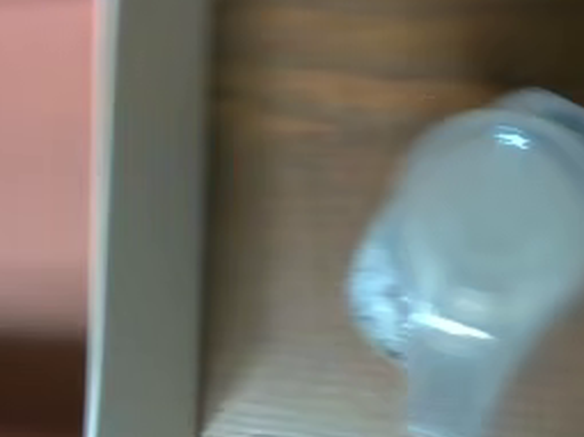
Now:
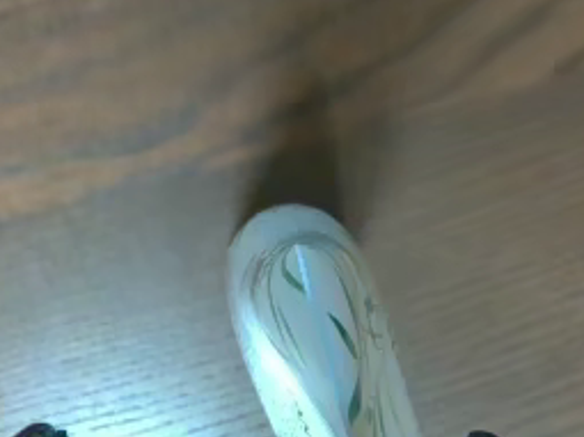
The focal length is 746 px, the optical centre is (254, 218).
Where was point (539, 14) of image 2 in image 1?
out of view
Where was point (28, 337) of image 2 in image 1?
hidden
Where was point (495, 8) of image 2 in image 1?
out of view
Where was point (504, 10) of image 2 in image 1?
out of view
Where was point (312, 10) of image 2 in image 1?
out of view
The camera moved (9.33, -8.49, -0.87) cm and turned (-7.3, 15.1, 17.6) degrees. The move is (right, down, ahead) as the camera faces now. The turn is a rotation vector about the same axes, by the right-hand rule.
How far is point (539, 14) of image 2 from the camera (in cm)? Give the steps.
Same point in image 1: out of view, so can't triangulate
Depth ≈ 28.8 cm
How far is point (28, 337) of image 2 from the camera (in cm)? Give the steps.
Same point in image 1: hidden, so can't triangulate
Depth ≈ 30.1 cm
